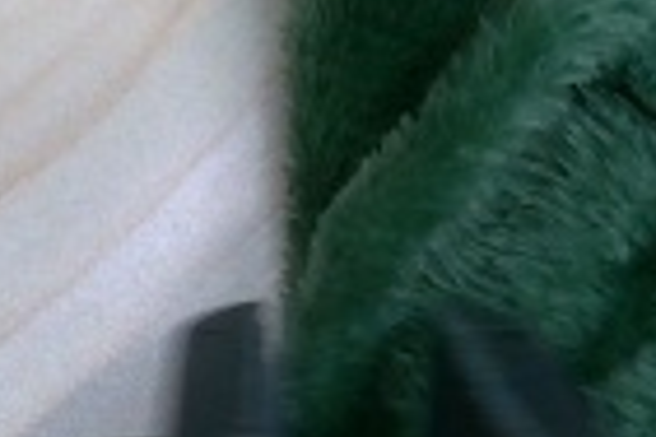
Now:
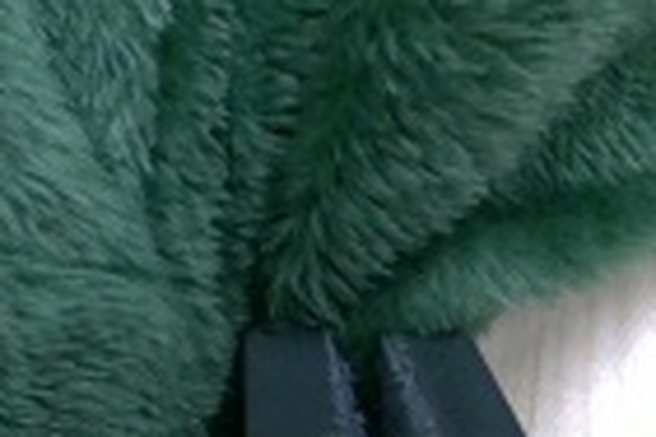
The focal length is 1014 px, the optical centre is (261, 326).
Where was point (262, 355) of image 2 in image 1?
moved
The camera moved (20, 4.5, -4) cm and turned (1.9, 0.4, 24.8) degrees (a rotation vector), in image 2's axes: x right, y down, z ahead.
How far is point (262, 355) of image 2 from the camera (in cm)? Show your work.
Match in image 1: it moved, so can't triangulate
Depth: about 8.9 cm
